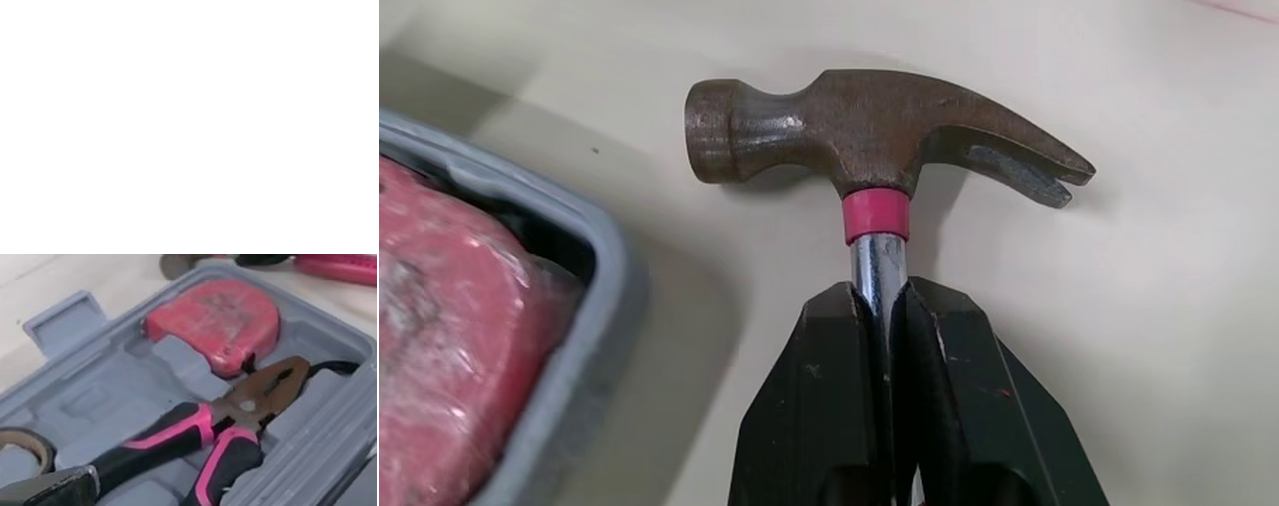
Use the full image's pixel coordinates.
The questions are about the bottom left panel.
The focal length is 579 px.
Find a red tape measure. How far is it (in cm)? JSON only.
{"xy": [213, 326], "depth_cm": 29.3}
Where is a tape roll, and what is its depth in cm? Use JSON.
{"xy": [3, 458], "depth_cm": 24.8}
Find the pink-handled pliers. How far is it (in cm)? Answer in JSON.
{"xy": [230, 464], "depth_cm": 24.4}
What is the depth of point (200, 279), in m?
0.322
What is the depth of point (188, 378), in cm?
27.9
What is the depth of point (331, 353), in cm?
30.2
